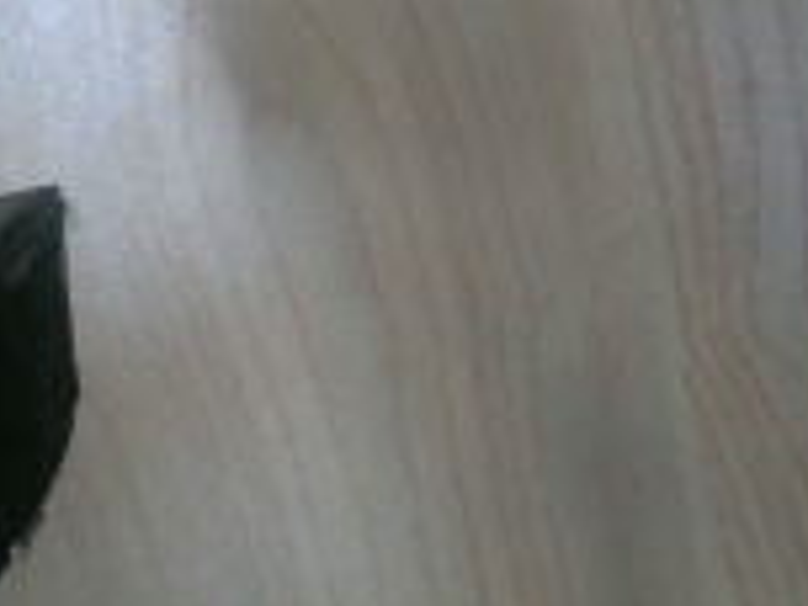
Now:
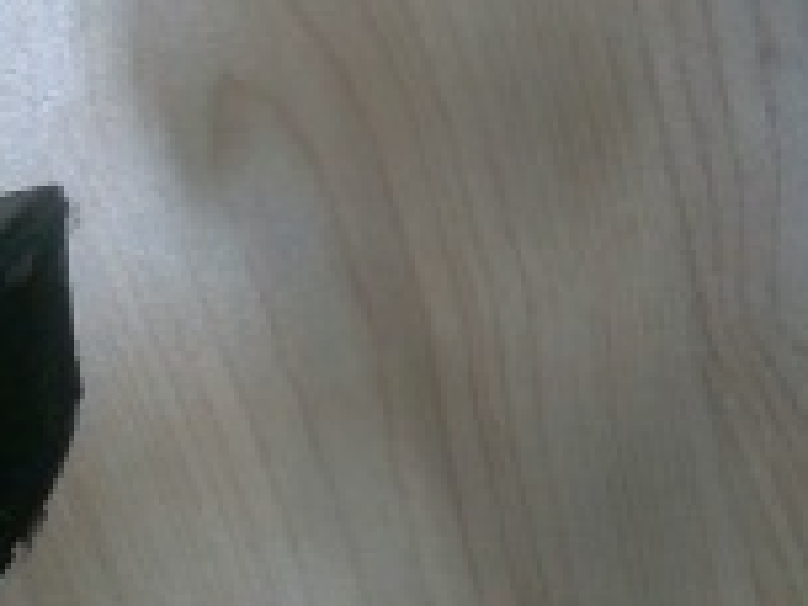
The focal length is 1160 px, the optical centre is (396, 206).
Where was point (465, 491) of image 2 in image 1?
[466, 472]
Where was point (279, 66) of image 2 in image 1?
[309, 89]
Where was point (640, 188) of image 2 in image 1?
[632, 206]
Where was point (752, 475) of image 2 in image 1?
[727, 466]
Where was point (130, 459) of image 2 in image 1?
[167, 434]
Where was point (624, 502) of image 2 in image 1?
[611, 486]
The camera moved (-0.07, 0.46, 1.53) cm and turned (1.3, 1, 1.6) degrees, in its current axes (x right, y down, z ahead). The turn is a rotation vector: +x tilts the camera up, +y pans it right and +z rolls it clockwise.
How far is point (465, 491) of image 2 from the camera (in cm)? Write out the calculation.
Same point in image 1: (466, 472)
Lens distortion: small
With the camera's turn undone = (466, 472) rotated by (-1.3, -1, -1.6) degrees = (454, 498)
Parallax in x = 454 - 465 = -11 px
Pixels from centre = 454 - 396 = 58 px
Depth = (focal length * move right - pixels from centre * move ahead) / parallax = (1160 * (-0.07) - 58 * 1.53) / (-11) = (-81.2 - 88.74) / (-11) = -169.94 / (-11) = 15.4 cm
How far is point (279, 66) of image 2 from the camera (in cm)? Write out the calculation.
Same point in image 1: (309, 89)
Lens distortion: small
With the camera's turn undone = (309, 89) rotated by (-1.3, -1, -1.6) degrees = (286, 118)
Parallax in y = 118 - 66 = 52 px
Pixels from centre = 118 - 206 = -88 px
Depth = (focal length * move down - pixels from centre * move ahead) / parallax = (1160 * 0.46 - (-88) * 1.53) / 52 = (533.6 - (-134.64)) / 52 = 668.24 / 52 = 12.9 cm
